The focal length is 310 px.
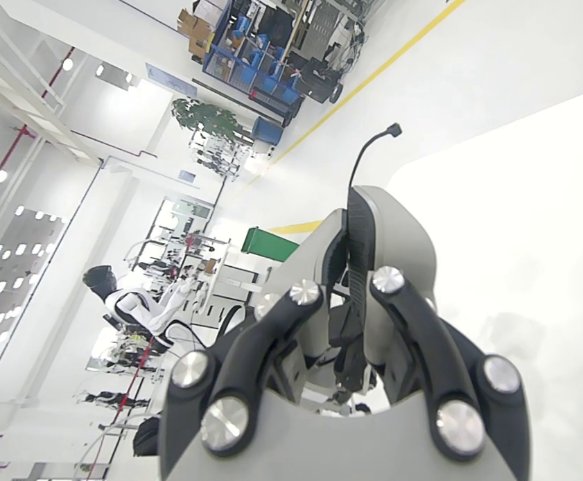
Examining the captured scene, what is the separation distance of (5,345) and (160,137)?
410.9cm

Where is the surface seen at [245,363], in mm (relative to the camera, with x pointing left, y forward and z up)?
(9, 75, -27)

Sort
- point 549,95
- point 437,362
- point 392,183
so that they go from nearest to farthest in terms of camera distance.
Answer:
point 437,362 → point 392,183 → point 549,95

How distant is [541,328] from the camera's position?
0.864 feet

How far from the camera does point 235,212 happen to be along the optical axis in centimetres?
599.0

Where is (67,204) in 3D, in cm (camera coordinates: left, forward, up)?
(396.1, 642.7, 74.1)

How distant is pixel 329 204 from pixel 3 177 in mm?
6195

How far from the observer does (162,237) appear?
6.270m

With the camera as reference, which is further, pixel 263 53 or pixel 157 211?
pixel 157 211

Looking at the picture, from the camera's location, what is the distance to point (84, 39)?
185.64 inches

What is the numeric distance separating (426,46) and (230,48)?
366.1 centimetres

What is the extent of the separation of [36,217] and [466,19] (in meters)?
7.167

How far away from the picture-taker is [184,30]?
460.6 centimetres

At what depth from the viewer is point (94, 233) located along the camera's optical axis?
6.283 metres

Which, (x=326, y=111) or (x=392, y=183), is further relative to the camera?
(x=326, y=111)

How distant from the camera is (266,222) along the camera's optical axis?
14.362 ft

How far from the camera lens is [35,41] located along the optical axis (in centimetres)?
538.3
